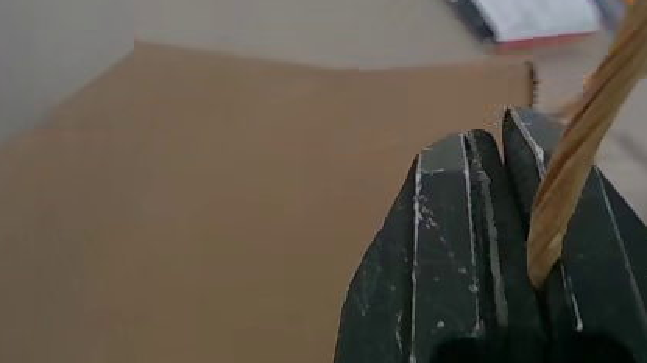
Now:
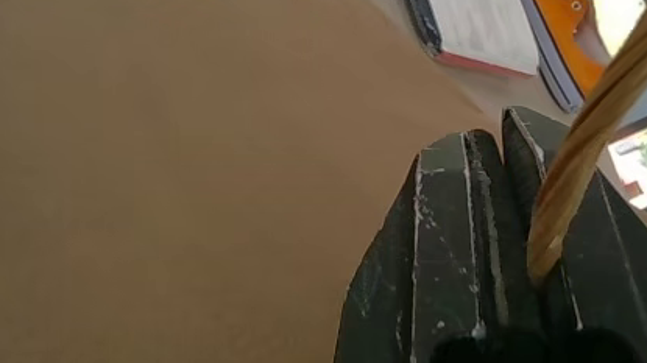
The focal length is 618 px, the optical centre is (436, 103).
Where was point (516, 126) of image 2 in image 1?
on the gripper
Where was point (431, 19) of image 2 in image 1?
[481, 17]
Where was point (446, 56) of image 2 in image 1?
[505, 45]
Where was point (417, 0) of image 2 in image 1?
[463, 5]
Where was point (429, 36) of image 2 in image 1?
[484, 33]
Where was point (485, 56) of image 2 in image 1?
[542, 32]
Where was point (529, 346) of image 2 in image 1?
on the gripper
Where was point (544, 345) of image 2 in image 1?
on the gripper
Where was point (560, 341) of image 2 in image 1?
on the gripper
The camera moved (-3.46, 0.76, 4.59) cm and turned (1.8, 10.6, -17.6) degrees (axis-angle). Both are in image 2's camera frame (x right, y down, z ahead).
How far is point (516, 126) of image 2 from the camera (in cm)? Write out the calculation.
Match in image 1: it moves with the camera, so can't triangulate
Estimated depth ≈ 8.1 cm
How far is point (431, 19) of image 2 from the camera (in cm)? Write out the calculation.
Match in image 1: (481, 17)
Lens distortion: small
With the camera's turn undone = (481, 17) rotated by (-1.8, -10.6, 17.6) degrees = (389, 37)
Shift in x = 389 - 431 = -42 px
Pixels from centre = 389 - 436 = -47 px
Depth = (focal length * move right - pixels from centre * move ahead) / shift = (618 * (-3.46) - (-47) * 4.59) / (-42) = (-2138.28 - (-215.73)) / (-42) = -1922.55 / (-42) = 45.8 cm
